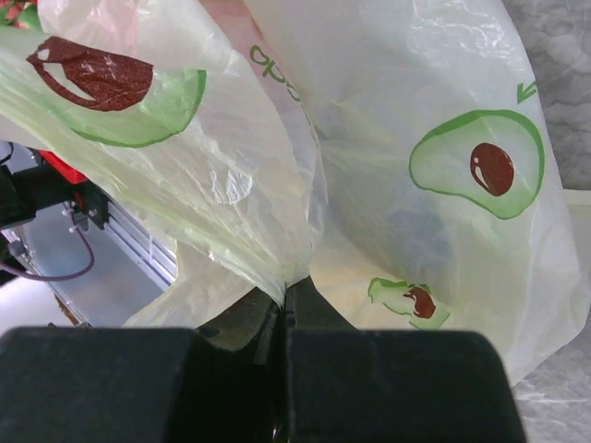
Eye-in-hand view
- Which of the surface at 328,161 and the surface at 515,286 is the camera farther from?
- The surface at 328,161
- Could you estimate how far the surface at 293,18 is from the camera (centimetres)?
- 20.7 cm
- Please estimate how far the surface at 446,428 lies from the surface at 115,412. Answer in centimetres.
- 2.7 cm
